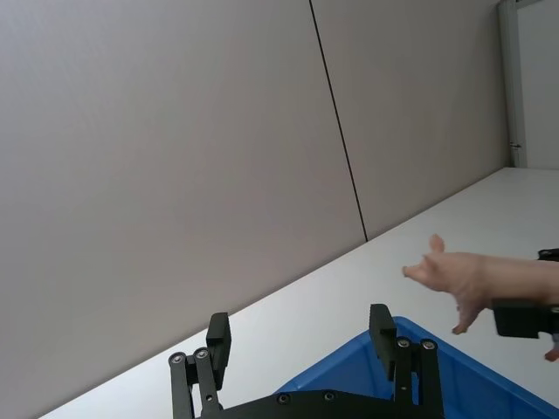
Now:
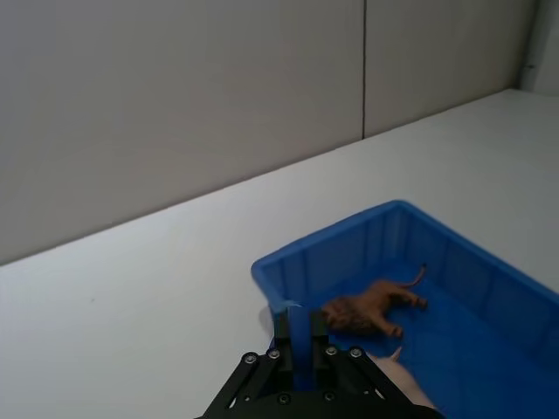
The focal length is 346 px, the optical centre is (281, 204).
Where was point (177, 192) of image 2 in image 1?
[186, 326]
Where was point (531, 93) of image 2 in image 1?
[526, 170]
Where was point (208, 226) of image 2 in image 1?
hidden
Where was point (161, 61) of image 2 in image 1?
[159, 209]
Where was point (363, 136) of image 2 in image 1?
[366, 238]
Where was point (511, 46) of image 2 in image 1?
[492, 131]
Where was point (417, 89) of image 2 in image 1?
[409, 186]
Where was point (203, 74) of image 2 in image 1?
[200, 212]
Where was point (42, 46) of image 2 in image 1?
[55, 217]
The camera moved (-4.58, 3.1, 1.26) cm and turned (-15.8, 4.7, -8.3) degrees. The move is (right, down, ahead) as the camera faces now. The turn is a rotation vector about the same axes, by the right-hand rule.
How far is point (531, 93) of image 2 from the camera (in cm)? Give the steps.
Match in image 1: (526, 170)
Lens distortion: small
Corrected for the turn = (526, 170) rotated by (15.8, -4.7, 8.3) degrees = (506, 108)
Shift in x = 506 - 531 = -25 px
Pixels from centre = 506 - 281 = 225 px
Depth = (focal length * move right - pixels from centre * move ahead) / shift = (346 * (-4.58) - 225 * 1.26) / (-25) = (-1584.68 - 283.5) / (-25) = -1868.18 / (-25) = 74.7 cm
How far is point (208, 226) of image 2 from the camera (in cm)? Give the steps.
Match in image 1: hidden, so can't triangulate
Depth ~ 46.5 cm
